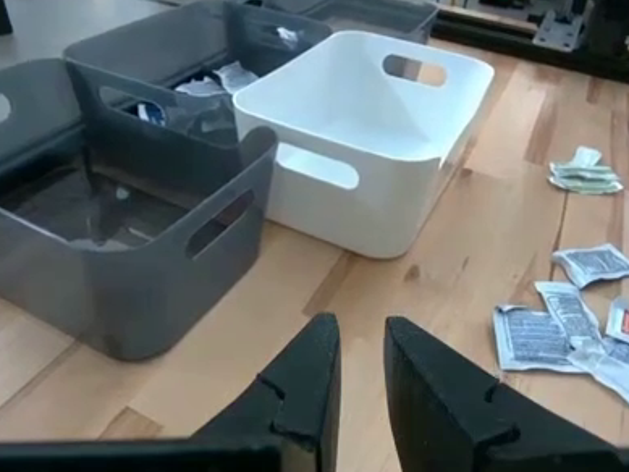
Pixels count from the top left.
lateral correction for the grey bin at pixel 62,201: left
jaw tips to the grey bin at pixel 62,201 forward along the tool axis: 27.2 cm
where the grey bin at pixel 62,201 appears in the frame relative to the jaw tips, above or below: above
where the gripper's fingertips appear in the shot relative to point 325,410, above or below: above
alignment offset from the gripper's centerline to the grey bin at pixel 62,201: left: 19.8 cm / down: 4.4 cm
